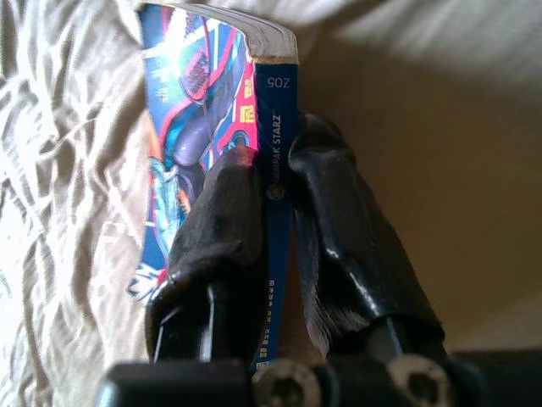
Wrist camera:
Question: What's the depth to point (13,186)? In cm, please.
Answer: ~41.0 cm

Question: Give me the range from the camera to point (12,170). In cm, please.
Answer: ~41.6 cm

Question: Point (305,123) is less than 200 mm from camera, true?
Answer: Yep

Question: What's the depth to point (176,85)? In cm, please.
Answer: ~19.1 cm

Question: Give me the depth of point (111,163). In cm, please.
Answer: ~26.7 cm

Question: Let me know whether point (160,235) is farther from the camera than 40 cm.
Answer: Nope

